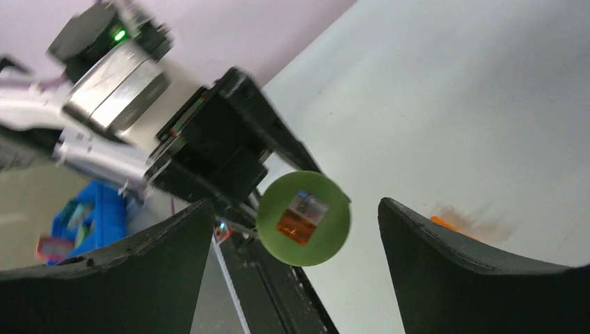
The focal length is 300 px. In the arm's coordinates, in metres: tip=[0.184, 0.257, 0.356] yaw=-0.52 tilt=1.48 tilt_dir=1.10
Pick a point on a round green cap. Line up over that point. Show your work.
Round green cap: pixel (303, 218)
Where the gripper would land: (302, 208)
Gap right in the picture ≈ -0.001 m
Gap up in the picture ≈ -0.004 m
Picture right, in the arm's axes = (cos(yaw), sin(yaw)) = (cos(-0.52), sin(-0.52)) = (0.868, -0.497)
Picture up, in the arm's axes = (-sin(yaw), cos(yaw)) = (0.497, 0.868)
Move = gap right * picture right + gap up * picture up = -0.001 * (0.868, -0.497) + (-0.004) * (0.497, 0.868) = (-0.003, -0.003) m
Target = tip + move = (0.184, 0.257) + (-0.003, -0.003) = (0.181, 0.254) m
Distance to move = sqrt((-0.003)^2 + (-0.003)^2) = 0.004 m
Lined up to begin with (within 0.02 m)? 0.004 < 0.02, so yes
